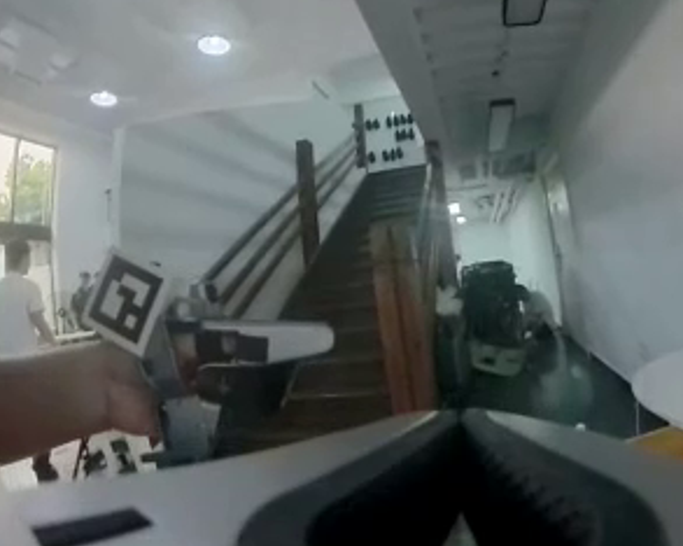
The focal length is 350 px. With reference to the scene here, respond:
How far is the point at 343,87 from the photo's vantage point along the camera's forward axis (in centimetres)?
674.8

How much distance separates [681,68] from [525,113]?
2.510m

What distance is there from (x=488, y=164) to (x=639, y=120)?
3254 millimetres

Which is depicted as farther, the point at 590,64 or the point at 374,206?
the point at 374,206

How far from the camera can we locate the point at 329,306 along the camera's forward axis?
10.558 feet

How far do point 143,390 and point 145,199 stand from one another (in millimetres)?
2167

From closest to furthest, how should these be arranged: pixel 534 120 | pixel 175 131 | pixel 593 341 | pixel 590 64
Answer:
pixel 590 64 < pixel 175 131 < pixel 593 341 < pixel 534 120

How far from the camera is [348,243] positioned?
4.035m

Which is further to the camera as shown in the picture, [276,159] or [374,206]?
[374,206]

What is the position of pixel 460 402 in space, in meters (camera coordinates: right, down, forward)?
(0.883, 1.040, 2.598)

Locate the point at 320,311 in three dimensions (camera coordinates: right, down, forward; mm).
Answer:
(-189, 339, 3216)

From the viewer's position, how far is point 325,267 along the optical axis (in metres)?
3.772

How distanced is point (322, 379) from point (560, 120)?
3.037 m

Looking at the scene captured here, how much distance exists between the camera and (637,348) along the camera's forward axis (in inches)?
68.00

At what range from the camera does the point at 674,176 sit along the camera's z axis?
3.451 feet

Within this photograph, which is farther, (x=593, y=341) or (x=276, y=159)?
(x=276, y=159)

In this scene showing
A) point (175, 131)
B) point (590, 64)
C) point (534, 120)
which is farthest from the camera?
point (534, 120)

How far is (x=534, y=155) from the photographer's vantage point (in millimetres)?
4045

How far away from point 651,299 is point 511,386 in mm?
1566

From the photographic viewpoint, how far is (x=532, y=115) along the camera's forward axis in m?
3.132

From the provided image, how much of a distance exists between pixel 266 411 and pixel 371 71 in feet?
23.463

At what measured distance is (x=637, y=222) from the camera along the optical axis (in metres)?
1.515

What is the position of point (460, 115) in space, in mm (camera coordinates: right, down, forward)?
(1142, -1613, 3211)
